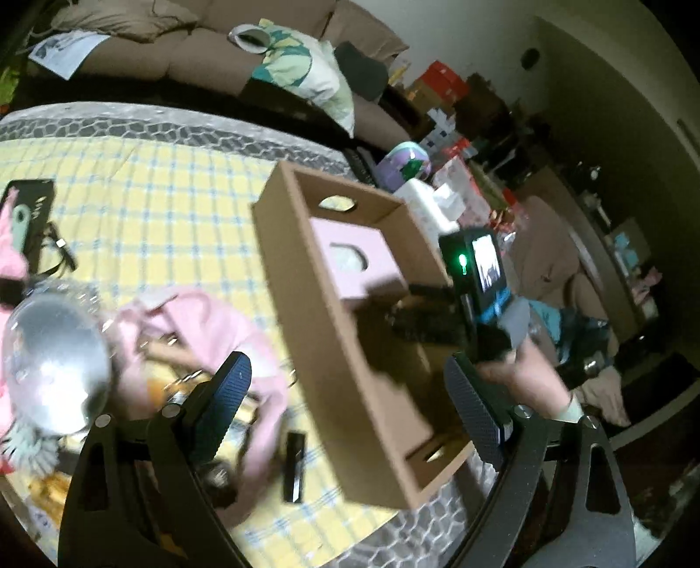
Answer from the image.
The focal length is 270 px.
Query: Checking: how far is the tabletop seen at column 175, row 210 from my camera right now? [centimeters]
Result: The tabletop seen at column 175, row 210 sits about 25.9 cm away.
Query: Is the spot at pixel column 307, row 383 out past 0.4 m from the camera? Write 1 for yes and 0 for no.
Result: 0
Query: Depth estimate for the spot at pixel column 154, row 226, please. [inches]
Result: Its depth is about 9.1 in.
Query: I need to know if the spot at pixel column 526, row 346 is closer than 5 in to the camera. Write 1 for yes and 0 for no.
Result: 0
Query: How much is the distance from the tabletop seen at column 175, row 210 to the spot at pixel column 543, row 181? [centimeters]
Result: approx 221.1 cm
